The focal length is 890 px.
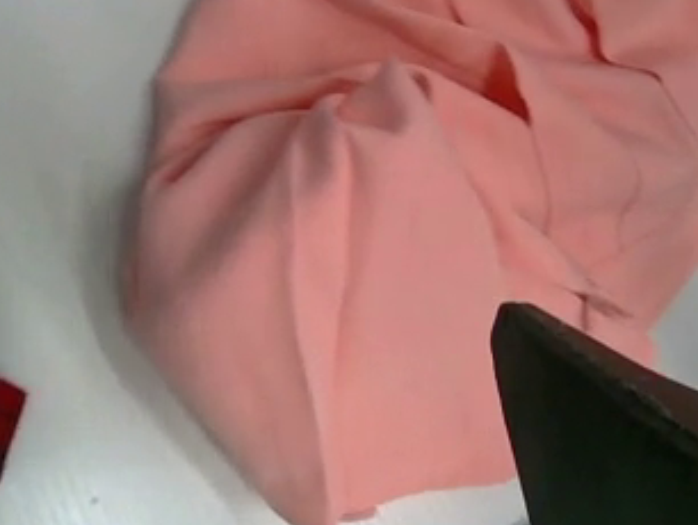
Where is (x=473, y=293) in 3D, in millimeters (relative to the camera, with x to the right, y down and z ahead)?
(50, 12, 376)

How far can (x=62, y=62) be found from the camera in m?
0.374

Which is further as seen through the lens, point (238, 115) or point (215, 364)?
point (238, 115)

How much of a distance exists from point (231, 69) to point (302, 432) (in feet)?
0.523

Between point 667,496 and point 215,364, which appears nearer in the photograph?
point 667,496

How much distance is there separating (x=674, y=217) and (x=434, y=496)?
0.189m

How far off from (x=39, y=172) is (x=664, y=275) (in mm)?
323

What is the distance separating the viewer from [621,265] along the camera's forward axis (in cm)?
46.4

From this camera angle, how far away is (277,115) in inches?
14.01

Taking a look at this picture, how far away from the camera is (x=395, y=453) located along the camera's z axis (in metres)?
0.367

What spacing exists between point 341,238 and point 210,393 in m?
0.076

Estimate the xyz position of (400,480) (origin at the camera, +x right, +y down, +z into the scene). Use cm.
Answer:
(1.9, 8.8, 37.0)

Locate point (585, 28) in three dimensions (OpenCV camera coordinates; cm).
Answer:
(10.6, -10.7, 41.0)

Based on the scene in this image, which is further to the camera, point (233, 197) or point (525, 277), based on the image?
point (525, 277)

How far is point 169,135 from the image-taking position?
1.200ft

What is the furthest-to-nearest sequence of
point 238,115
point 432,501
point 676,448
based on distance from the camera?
1. point 432,501
2. point 238,115
3. point 676,448

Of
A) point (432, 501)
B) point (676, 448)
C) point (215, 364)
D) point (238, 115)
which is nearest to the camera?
point (676, 448)

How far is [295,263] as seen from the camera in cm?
32.2

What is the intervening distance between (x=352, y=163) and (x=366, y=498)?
134mm

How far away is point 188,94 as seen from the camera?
0.375 m

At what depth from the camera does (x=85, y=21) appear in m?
0.380

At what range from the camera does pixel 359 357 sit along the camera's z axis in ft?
1.135
